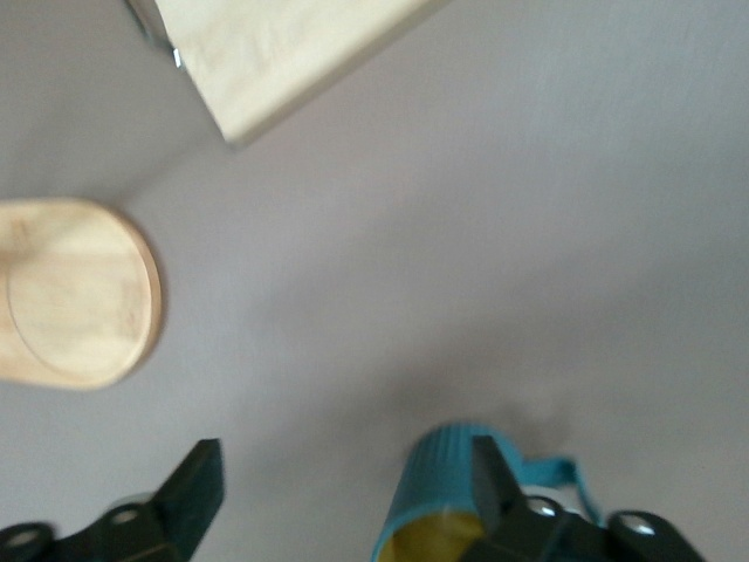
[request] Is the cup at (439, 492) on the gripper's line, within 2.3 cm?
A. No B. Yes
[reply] A
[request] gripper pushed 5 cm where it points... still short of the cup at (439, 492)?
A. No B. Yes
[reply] A
